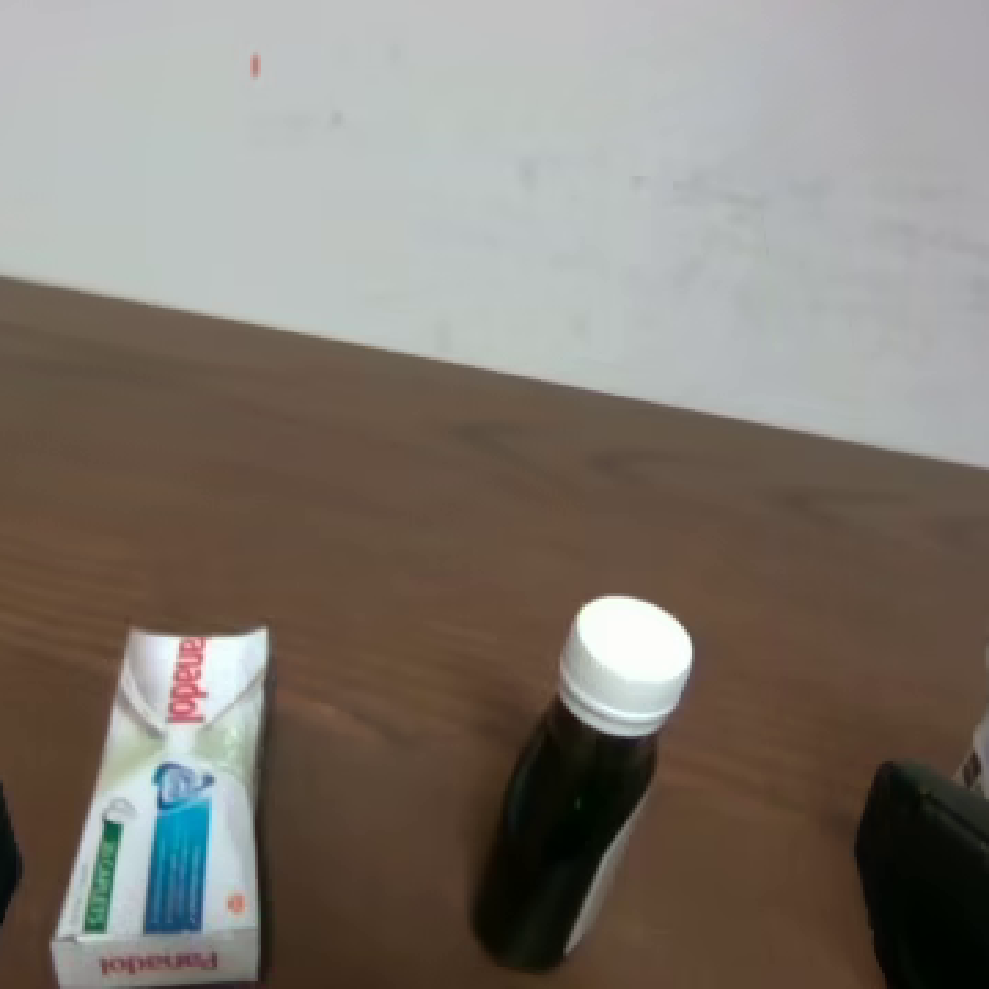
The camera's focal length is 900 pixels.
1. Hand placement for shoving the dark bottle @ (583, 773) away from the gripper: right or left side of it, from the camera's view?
left
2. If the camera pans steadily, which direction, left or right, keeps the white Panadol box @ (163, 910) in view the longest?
left
